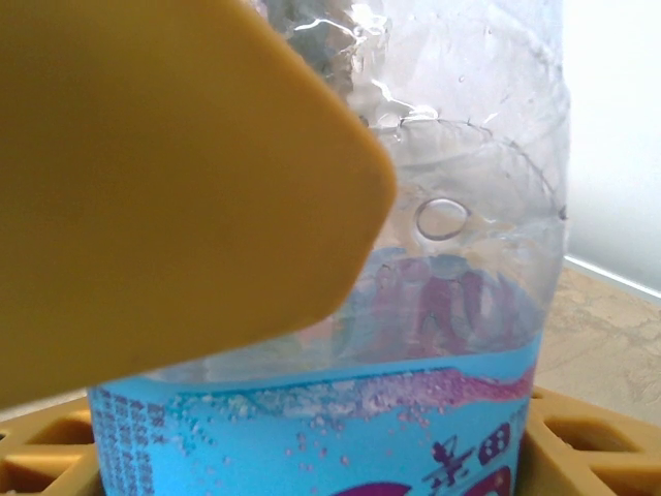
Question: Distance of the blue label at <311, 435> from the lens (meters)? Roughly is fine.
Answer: 0.05 m

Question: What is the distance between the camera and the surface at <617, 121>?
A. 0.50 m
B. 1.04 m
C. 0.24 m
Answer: A

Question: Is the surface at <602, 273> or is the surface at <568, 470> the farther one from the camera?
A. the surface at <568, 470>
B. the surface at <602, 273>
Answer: B

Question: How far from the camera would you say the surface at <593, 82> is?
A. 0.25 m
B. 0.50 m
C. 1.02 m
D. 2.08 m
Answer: B

